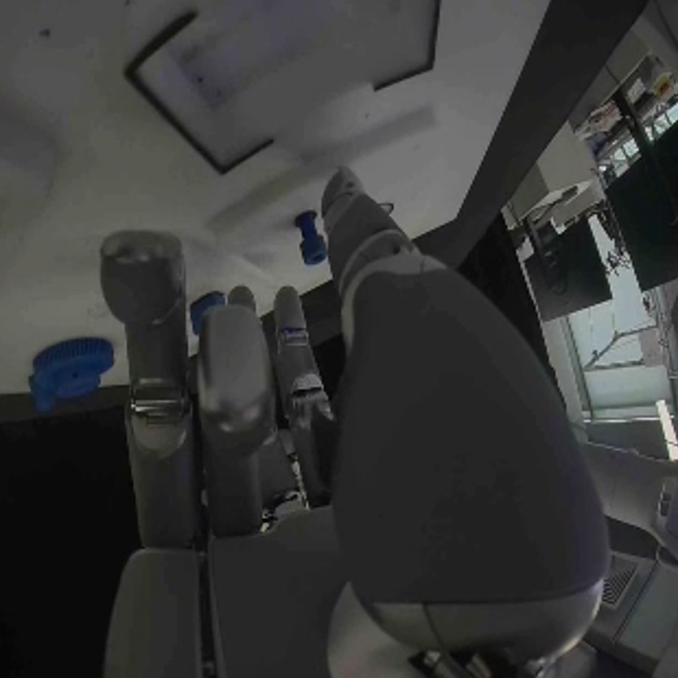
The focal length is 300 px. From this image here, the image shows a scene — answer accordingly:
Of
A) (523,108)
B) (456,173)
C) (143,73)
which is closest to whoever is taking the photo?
(143,73)

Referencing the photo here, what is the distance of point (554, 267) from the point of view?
4.621ft

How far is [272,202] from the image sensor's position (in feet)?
0.409

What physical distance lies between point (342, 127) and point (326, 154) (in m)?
0.013

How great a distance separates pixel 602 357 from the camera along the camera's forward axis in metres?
2.860

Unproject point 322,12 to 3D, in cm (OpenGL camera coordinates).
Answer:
(-0.4, 5.5, -4.7)

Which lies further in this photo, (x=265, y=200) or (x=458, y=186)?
(x=458, y=186)

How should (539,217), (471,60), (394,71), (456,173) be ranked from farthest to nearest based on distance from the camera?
(539,217), (456,173), (471,60), (394,71)

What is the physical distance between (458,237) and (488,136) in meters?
0.208

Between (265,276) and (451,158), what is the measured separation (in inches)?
5.41

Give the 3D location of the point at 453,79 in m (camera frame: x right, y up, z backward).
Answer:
(0.047, 0.087, -0.099)

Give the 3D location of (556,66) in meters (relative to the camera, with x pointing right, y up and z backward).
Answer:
(0.115, 0.118, -0.105)

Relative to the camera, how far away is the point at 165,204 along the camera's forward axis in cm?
10.1

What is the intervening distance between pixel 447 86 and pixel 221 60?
9.7 cm

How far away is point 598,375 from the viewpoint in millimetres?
2980

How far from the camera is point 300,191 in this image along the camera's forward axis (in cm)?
12.5

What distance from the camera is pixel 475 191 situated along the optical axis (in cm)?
22.9

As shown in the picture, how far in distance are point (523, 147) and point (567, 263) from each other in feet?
5.244

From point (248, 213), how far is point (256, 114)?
0.065 m

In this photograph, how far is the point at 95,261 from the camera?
0.104m

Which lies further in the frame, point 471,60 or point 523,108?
point 523,108

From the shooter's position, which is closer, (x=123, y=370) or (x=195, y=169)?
(x=195, y=169)

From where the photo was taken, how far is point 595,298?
3.757 feet
